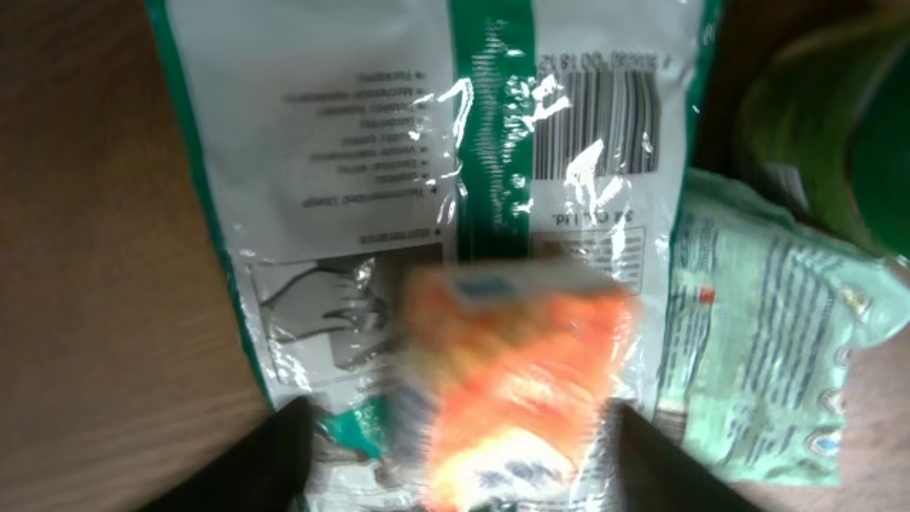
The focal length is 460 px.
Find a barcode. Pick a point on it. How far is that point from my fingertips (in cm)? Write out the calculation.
Where the fingertips would meet: at (449, 423), depth ≈ 9.5 cm
Barcode: at (612, 113), depth ≈ 12.3 cm
Forward = object depth − fingertip depth = 12.3 − 9.5 = 2.8 cm
Right of the fingertips ≈ 4.3 cm
Down from the fingertips ≈ -7.2 cm
Distance = √(forward² + right² + down²) = √(2.8² + 4.3² + (-7.2)²) = 8.8 cm
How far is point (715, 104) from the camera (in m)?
0.159
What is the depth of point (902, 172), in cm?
9.4
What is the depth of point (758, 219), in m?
0.131
